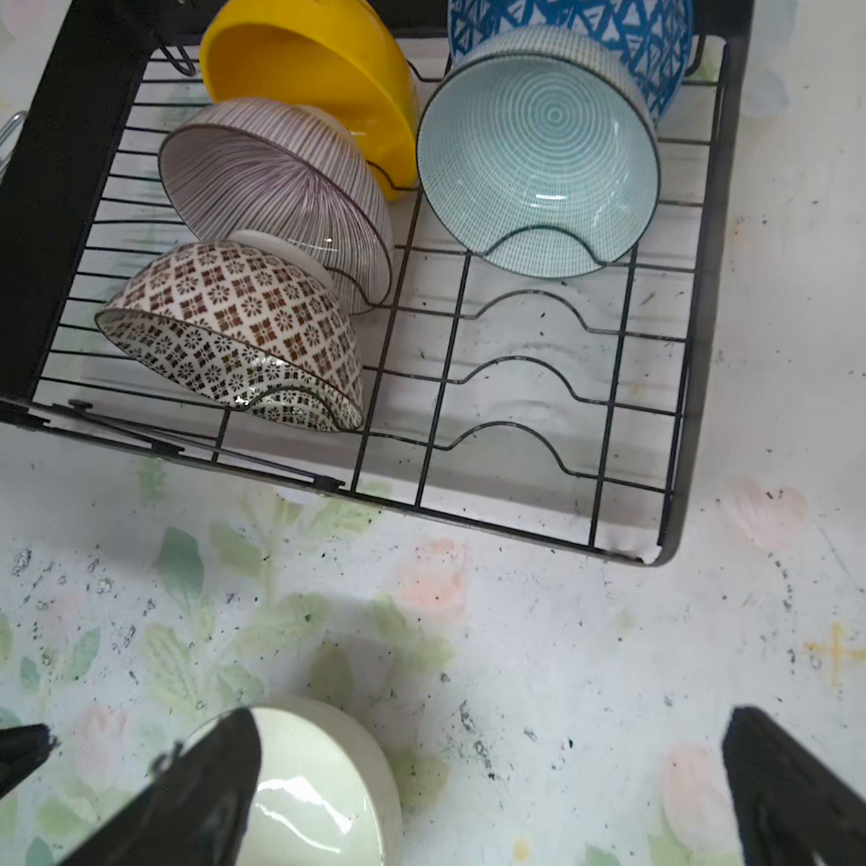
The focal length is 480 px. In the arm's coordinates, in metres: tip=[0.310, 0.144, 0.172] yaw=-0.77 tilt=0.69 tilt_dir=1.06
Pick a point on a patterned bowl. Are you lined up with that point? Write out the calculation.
Patterned bowl: pixel (221, 314)
Spot straight below the gripper: (555, 628)
Offset right in the image ≈ -0.114 m
Offset up in the image ≈ 0.119 m
Image right, in the arm's axes = (cos(yaw), sin(yaw)) = (cos(-0.77), sin(-0.77)) = (0.718, -0.696)
Image up, in the arm's axes = (-sin(yaw), cos(yaw)) = (0.696, 0.718)
Move = offset right × image right + offset up × image up = -0.114 × (0.718, -0.696) + 0.119 × (0.696, 0.718) = (0.001, 0.165) m
Target = tip + move = (0.310, 0.144) + (0.001, 0.165) = (0.311, 0.309) m
Length of the move = √(0.001² + 0.165²) = 0.165 m
Lined up (within 0.02 m)? 0.165 ≥ 0.02, so no
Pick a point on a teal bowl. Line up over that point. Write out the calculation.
Teal bowl: pixel (538, 160)
Spot straight below the gripper: (555, 628)
Offset right in the image ≈ 0.002 m
Offset up in the image ≈ 0.229 m
Image right, in the arm's axes = (cos(yaw), sin(yaw)) = (cos(-0.77), sin(-0.77)) = (0.718, -0.696)
Image up, in the arm's axes = (-sin(yaw), cos(yaw)) = (0.696, 0.718)
Move = offset right × image right + offset up × image up = 0.002 × (0.718, -0.696) + 0.229 × (0.696, 0.718) = (0.161, 0.163) m
Target = tip + move = (0.310, 0.144) + (0.161, 0.163) = (0.471, 0.307) m
Length of the move = √(0.161² + 0.163²) = 0.229 m
Lined up to begin with (within 0.02 m)? 0.229 ≥ 0.02, so no
